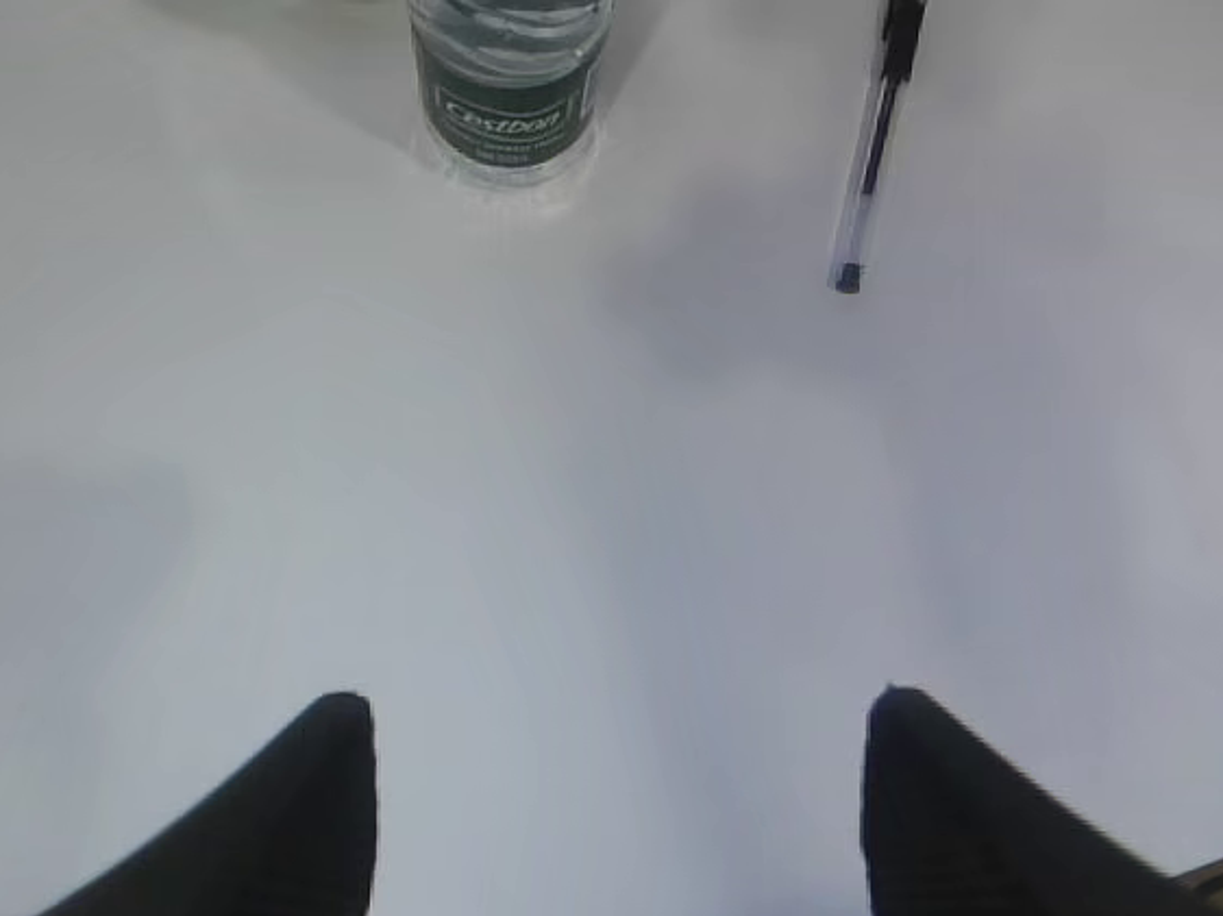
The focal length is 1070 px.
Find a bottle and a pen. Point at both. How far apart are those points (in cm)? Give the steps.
Bottle: at (505, 66), depth ≈ 29.7 cm
Pen: at (854, 205), depth ≈ 39.1 cm
Difference in the image plane ≈ 11.9 cm
Depth difference = 39.1 - 29.7 = 9.4 cm
Straight-line distance = sqrt(difference in the image plane^2 + depth difference^2) = sqrt(11.9^2 + 9.4^2) = 15.2 cm
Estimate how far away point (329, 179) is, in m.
0.374
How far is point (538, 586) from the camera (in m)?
0.362
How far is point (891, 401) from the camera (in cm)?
38.3
